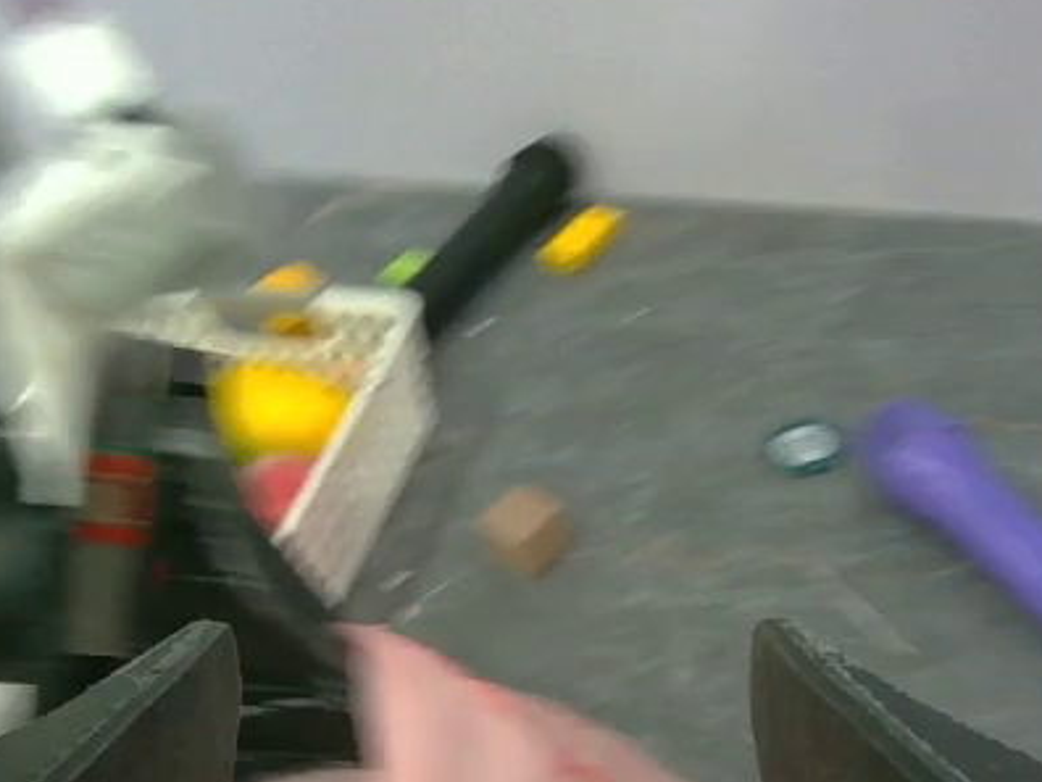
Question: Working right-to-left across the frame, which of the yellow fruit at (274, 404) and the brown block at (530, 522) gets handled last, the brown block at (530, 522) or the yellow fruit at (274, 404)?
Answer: the yellow fruit

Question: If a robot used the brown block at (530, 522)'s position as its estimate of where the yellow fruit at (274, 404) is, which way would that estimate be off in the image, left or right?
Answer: right

